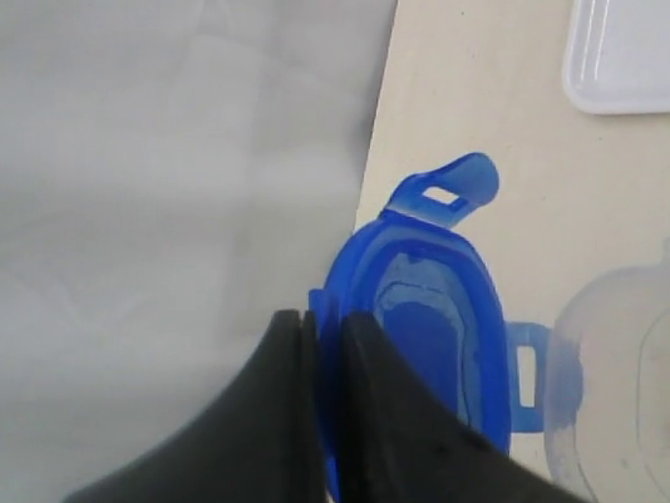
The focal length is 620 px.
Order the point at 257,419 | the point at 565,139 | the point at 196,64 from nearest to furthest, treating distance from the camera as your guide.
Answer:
1. the point at 257,419
2. the point at 565,139
3. the point at 196,64

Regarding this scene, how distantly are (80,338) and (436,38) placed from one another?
1.199 feet

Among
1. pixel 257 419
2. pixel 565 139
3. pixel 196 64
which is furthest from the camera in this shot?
pixel 196 64

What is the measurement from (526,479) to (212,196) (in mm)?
462

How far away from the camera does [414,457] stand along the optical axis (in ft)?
0.230

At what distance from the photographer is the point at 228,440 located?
7.3cm

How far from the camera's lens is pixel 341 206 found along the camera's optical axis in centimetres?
56.9

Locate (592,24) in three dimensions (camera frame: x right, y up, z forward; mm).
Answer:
(155, 137, 369)

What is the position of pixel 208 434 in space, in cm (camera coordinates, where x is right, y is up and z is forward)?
(-1.5, -2.2, 7.5)

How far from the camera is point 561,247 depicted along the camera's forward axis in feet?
1.247

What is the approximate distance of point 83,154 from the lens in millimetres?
453

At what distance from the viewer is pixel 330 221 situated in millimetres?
566

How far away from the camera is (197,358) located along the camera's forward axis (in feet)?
1.728

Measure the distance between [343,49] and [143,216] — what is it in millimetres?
225

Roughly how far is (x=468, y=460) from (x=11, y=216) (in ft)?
1.449

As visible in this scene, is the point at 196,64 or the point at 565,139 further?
the point at 196,64

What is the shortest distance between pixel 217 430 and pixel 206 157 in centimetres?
44.4

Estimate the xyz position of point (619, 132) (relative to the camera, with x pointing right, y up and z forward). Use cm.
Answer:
(16.2, 6.8, 35.3)

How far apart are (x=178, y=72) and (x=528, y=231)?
0.287 m

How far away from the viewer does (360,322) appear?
115 mm

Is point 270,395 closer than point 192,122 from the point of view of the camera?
Yes

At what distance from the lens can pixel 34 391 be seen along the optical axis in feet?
1.522
